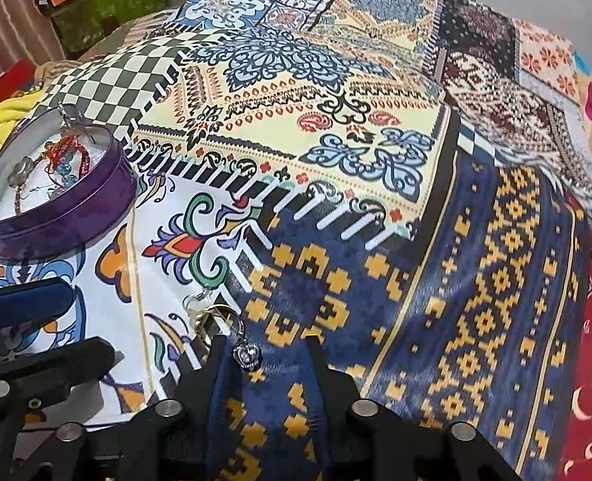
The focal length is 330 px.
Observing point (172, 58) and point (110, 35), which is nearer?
point (172, 58)

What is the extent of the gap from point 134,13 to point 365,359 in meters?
1.698

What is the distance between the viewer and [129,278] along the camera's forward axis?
0.131 meters

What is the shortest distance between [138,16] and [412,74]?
1.543m

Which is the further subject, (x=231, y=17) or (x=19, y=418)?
(x=231, y=17)

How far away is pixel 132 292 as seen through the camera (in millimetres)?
127

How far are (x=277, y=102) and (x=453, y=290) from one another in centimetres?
12.2

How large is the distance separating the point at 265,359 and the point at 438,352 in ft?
0.220

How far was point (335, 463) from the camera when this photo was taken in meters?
0.062

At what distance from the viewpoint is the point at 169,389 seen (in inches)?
4.09

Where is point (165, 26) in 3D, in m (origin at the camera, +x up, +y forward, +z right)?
(0.326, 0.383, -0.182)

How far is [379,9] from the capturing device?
0.411 metres

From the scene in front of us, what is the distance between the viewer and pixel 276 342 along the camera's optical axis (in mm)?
122

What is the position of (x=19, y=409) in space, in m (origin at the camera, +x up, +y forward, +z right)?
(-0.051, 0.063, -0.083)

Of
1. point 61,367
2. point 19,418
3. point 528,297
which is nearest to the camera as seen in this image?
point 19,418

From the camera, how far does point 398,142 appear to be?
143 mm

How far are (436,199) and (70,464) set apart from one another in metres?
0.146

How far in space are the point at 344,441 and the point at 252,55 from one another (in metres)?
0.207

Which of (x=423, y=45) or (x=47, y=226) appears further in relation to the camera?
(x=423, y=45)

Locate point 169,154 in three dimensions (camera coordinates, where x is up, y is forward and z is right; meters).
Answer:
(0.048, 0.164, -0.067)

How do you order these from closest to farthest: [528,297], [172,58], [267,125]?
[528,297] < [267,125] < [172,58]

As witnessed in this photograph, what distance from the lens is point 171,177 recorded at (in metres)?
0.162

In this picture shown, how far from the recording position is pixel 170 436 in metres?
0.064
